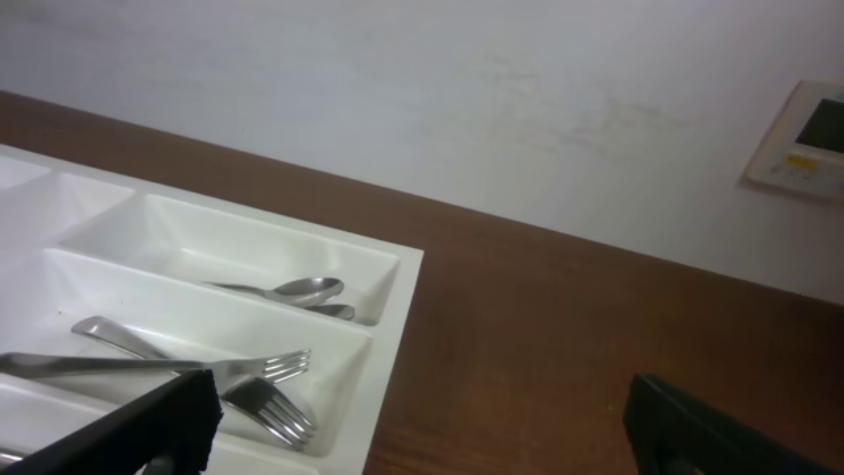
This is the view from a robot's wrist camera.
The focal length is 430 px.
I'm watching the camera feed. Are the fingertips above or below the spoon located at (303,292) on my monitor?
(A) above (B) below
B
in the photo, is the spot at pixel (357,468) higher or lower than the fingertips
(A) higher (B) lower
B
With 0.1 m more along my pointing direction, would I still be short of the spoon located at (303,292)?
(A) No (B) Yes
B
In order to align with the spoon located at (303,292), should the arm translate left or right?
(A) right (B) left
B
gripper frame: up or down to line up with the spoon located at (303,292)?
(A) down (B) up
A
